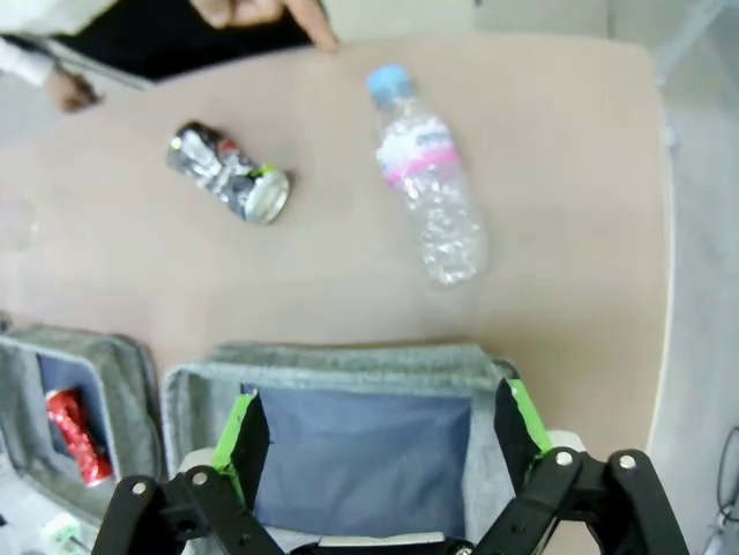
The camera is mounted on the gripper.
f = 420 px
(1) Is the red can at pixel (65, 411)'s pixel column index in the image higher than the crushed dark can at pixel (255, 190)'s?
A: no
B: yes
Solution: A
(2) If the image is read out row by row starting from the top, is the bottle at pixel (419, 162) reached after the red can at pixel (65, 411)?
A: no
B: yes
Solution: A
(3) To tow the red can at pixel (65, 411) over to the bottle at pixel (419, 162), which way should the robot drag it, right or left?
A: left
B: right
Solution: B
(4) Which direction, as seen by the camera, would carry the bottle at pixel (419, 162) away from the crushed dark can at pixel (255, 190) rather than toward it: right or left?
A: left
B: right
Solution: B
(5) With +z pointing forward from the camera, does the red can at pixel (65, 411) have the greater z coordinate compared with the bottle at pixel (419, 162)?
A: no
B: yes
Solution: B
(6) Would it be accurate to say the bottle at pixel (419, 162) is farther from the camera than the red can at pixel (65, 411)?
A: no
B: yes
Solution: A
